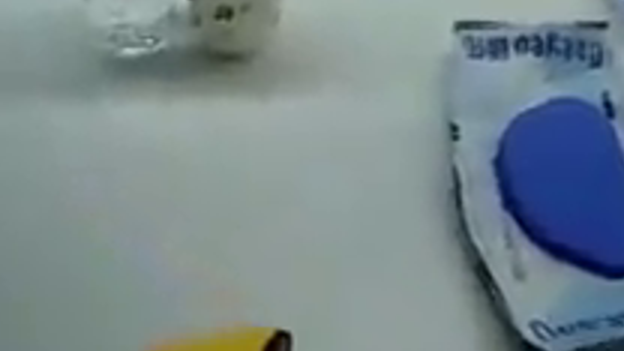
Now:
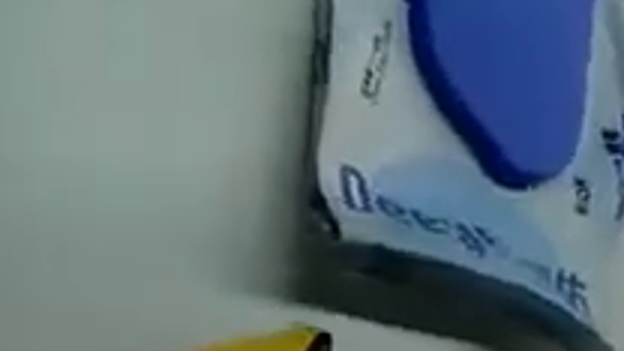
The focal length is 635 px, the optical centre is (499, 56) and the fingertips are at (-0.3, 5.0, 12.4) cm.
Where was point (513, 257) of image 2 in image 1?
out of view
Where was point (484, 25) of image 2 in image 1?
[558, 193]
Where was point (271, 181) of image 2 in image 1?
out of view
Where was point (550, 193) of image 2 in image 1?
out of view
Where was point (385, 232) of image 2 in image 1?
[571, 342]
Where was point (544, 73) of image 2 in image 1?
[608, 197]
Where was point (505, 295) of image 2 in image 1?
out of view
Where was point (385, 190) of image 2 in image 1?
[558, 321]
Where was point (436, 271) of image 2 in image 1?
[608, 347]
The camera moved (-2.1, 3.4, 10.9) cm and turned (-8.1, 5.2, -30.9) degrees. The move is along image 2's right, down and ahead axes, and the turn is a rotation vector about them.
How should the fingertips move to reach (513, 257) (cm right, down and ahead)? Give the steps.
Match in image 1: out of view, so can't triangulate
Estimated depth ≈ 16.0 cm
Right of the camera = (x − centre x) × depth / focal length = (513 − 499) × 16.0 / 635 = 0.4 cm
Down from the camera = (y − centre y) × depth / focal length = (257 − 56) × 16.0 / 635 = 5.1 cm
From the fingertips = (right, down, depth) − fingertips = (0.4, 5.1, 16.0) − (-0.3, 5.0, 12.4) = (0.7, 0.1, 3.6) cm
Between the fingers? no
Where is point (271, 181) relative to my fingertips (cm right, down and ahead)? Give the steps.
Match in image 1: out of view, so can't triangulate
Estimated depth ≈ 14.9 cm
Right of the camera ≈ -5.7 cm
Down from the camera ≈ 3.1 cm
From the fingertips = (right, down, depth) − fingertips = (-5.7, 3.1, 14.9) − (-0.3, 5.0, 12.4) = (-5.4, -1.9, 2.5) cm
Between the fingers? no
